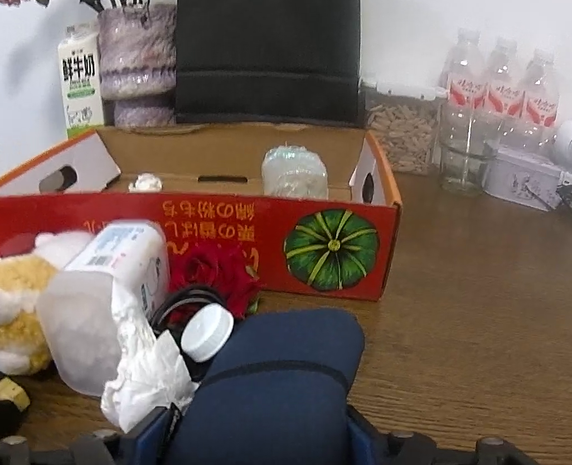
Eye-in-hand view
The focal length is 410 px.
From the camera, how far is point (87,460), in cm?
7.0 cm

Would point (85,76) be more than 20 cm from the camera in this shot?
yep

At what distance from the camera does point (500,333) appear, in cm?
25.4 cm

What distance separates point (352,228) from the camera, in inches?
10.0 in

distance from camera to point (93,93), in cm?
61.8 cm

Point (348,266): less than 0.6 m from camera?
yep

